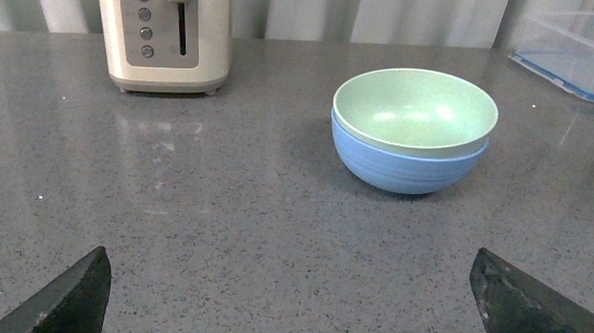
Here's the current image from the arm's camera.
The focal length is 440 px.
I'm aiming for the blue bowl seen at (388, 170): left or right from here?
Easy: right.
Right or left: which way to slide the gripper toward the green bowl seen at (416, 112)?
Hmm, right.
What is the remaining forward travel for the fingers to reach the blue bowl seen at (388, 170) (inches)?
The blue bowl seen at (388, 170) is 9.0 inches ahead.
Along the gripper's pointing direction, would the green bowl seen at (416, 112) lie beyond a 31 inches advance? Return a boolean.
false
